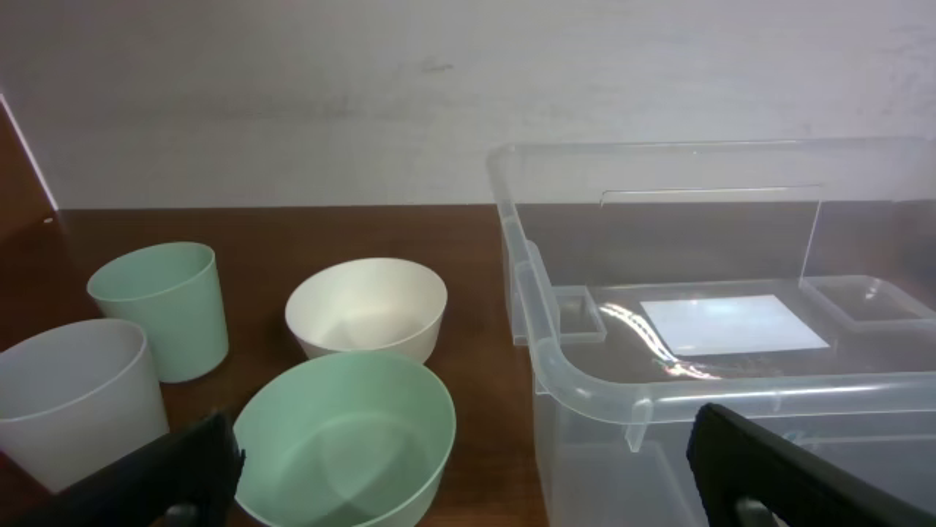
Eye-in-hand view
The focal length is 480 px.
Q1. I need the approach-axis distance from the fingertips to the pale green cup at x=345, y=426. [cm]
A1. 15.8

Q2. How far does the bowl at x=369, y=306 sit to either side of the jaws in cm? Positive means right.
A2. -8.6

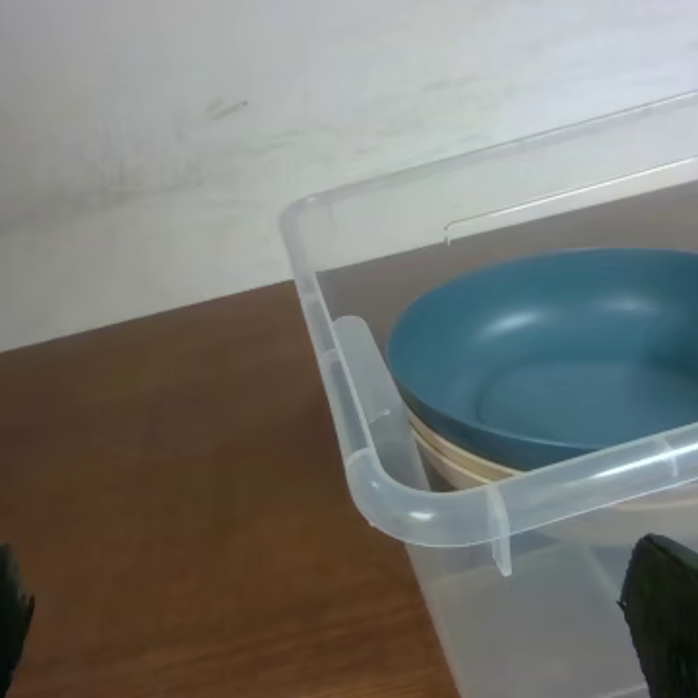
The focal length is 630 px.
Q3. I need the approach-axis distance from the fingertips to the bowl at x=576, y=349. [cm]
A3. 26.1

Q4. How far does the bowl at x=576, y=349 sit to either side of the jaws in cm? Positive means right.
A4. 14.4

